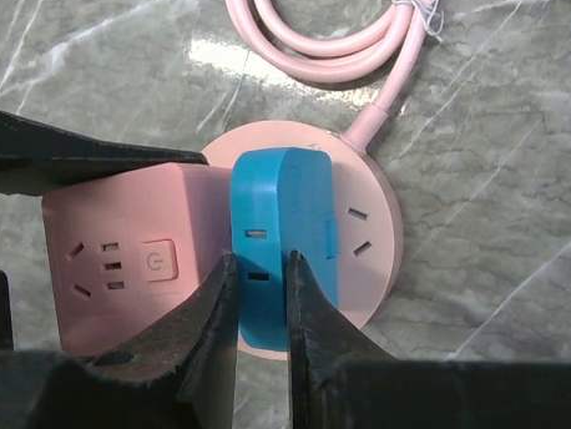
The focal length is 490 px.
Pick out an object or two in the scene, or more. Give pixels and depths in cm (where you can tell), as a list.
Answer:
- plug [278, 217]: 14.3 cm
- pink cord [303, 5]
- round pink plate [372, 248]: 19.7 cm

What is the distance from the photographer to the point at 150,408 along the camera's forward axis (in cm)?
5.1

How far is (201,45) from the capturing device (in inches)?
9.50

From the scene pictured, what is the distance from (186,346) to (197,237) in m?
0.07

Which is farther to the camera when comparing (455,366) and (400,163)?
(400,163)

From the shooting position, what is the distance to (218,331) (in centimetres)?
9.2

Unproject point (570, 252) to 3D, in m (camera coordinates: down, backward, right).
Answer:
(0.015, -0.194, 0.113)

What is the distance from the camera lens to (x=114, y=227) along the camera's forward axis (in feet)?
0.52

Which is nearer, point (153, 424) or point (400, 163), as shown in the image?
point (153, 424)

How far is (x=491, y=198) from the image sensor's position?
0.20m

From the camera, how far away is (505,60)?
197mm

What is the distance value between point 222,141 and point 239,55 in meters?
0.06

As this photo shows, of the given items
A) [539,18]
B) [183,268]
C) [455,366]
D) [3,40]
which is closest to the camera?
[455,366]

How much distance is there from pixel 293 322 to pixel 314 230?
0.07m

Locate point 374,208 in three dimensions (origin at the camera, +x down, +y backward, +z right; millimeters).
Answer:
(-2, -195, 35)

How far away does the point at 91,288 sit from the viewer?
0.16 metres

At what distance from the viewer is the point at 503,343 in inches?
8.04

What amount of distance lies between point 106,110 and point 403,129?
0.514 ft
